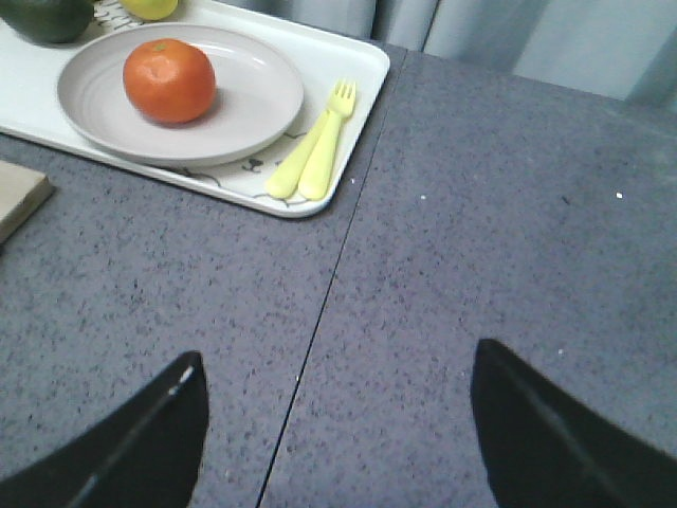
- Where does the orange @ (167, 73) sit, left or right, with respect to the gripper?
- Hmm, left.
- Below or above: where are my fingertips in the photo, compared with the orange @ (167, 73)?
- The fingertips appear below the orange @ (167, 73) in the photo.
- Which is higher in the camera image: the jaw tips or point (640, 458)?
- The jaw tips are higher in the camera image.
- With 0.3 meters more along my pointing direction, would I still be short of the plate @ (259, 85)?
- yes
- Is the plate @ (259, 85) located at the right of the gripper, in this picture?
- no
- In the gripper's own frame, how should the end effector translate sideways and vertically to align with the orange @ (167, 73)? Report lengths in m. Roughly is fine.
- Go 0.13 meters to the left and 0.05 meters up.
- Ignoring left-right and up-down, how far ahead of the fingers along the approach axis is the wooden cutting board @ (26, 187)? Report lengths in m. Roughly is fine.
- 0.25 meters or so.
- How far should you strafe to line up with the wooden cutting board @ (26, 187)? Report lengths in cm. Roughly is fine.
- Estimate: 21 centimeters to the left.
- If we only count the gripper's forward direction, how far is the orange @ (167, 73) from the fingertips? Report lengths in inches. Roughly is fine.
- Still 12 inches.
